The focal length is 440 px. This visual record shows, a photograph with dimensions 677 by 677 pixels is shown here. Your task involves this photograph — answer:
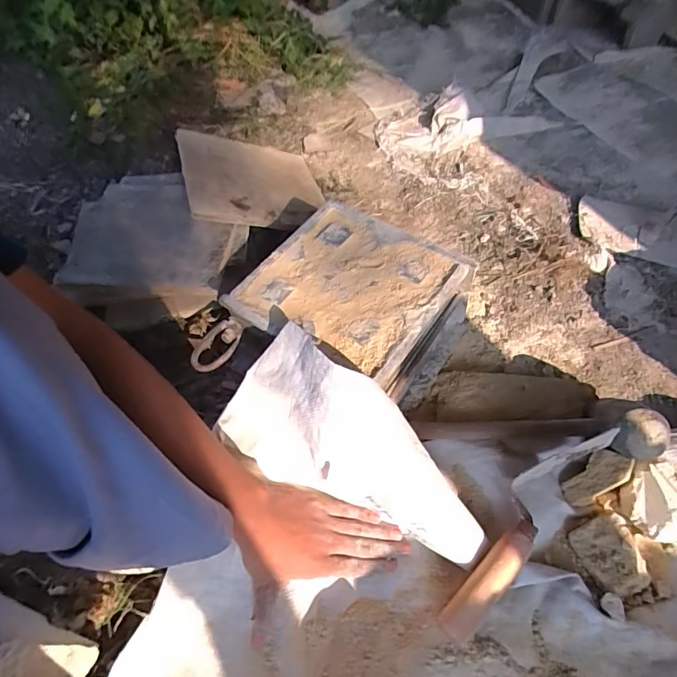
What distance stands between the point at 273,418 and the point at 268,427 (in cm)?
1.1

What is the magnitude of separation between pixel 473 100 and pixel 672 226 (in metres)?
0.476

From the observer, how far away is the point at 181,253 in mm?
689

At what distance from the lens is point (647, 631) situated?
425mm

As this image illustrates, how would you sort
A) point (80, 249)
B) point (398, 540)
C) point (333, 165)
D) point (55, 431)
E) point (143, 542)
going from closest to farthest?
1. point (55, 431)
2. point (143, 542)
3. point (398, 540)
4. point (80, 249)
5. point (333, 165)

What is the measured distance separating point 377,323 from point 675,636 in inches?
16.73

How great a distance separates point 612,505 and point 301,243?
49.8cm

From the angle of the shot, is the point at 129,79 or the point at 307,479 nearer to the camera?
the point at 307,479

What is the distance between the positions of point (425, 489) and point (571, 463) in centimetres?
20.0

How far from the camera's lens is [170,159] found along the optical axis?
0.952 metres

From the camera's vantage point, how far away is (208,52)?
105.0cm

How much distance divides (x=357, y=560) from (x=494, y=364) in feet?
1.055

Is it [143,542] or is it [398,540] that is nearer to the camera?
[143,542]

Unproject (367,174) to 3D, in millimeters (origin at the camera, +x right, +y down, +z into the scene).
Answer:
(58, -332, 894)

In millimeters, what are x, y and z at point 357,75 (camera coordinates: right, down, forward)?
(49, -668, 1121)

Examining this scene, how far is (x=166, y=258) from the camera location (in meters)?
0.685

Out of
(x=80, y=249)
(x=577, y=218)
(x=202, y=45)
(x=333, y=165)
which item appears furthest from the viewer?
(x=202, y=45)

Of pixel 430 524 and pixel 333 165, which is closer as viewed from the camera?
pixel 430 524

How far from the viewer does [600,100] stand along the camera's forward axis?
1013 millimetres

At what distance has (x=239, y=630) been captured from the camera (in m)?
0.451

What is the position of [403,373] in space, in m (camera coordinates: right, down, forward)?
(0.080, 0.043, 0.542)

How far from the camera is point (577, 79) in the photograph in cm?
108.0

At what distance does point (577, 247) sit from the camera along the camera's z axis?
0.712 m
